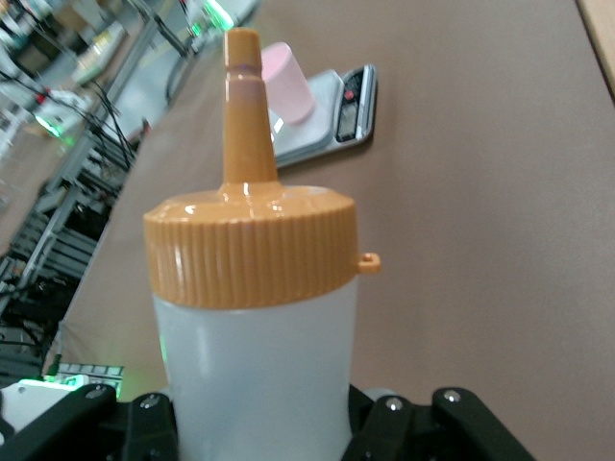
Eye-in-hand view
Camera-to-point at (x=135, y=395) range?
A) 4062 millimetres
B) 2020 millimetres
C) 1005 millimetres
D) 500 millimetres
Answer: D
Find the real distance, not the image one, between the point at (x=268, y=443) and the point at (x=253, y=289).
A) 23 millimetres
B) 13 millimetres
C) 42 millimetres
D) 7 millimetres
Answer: C
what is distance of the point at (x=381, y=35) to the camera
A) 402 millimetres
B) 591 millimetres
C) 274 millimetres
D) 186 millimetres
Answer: B
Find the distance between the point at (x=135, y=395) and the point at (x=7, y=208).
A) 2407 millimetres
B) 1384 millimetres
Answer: B
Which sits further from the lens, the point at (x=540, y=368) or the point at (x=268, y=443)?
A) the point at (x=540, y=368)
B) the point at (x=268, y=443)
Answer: A
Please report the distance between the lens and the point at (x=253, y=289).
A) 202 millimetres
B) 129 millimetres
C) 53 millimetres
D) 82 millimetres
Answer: D
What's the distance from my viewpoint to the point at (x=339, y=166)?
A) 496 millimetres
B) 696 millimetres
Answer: A
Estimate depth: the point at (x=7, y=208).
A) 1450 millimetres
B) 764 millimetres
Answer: A
